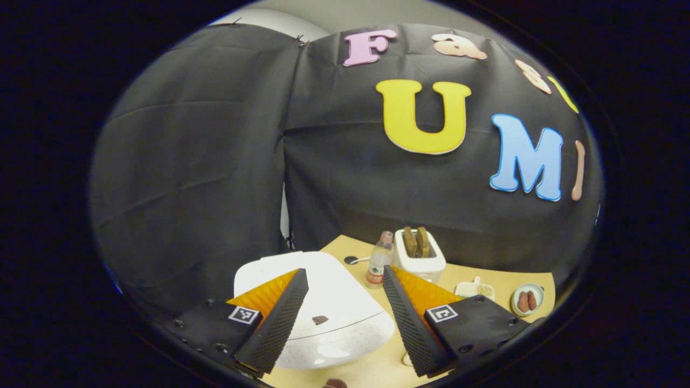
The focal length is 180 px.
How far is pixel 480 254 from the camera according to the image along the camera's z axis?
1.375 ft

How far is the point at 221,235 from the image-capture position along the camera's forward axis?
0.506 metres

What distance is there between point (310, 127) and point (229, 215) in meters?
0.485

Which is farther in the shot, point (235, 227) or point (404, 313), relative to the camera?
point (235, 227)

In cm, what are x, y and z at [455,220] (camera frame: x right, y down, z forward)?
(34.4, 8.5, 44.8)

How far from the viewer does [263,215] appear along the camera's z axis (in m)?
0.645

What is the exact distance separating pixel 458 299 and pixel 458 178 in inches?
17.89

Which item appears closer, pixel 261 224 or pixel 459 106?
pixel 459 106

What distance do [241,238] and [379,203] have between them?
550 mm

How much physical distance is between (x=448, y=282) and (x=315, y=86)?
945 mm

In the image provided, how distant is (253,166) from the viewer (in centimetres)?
57.6

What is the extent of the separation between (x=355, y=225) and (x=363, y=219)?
43 mm

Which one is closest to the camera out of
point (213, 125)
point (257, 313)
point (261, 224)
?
point (257, 313)

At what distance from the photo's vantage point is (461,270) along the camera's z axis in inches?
17.89

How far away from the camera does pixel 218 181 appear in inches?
18.75

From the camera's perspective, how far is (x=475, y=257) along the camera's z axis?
431 millimetres

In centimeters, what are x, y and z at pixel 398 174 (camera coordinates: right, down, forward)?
(16.3, -7.7, 50.2)

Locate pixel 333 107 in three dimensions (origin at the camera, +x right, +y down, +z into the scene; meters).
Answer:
(-0.040, -0.362, 0.538)

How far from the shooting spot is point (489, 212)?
386 millimetres

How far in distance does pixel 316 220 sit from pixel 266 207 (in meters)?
0.218

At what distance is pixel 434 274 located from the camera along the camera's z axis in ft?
1.042

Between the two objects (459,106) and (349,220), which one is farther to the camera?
(349,220)

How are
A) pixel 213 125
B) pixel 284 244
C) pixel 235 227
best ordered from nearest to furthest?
pixel 213 125 → pixel 235 227 → pixel 284 244
